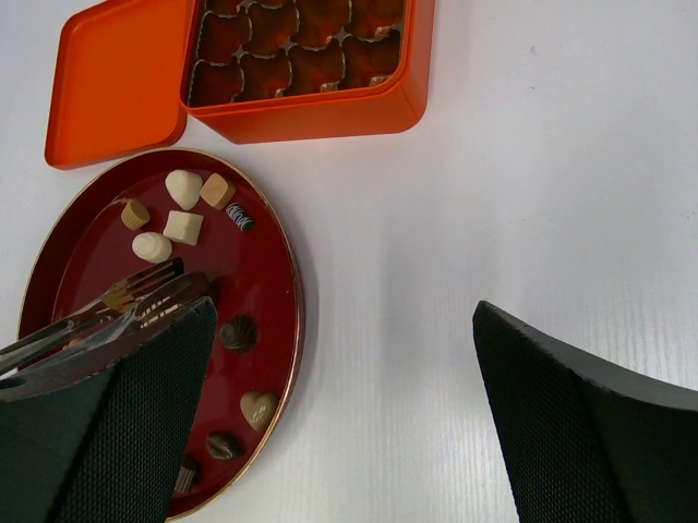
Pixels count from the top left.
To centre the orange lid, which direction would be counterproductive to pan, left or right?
right
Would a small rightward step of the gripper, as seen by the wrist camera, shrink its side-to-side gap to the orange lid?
no
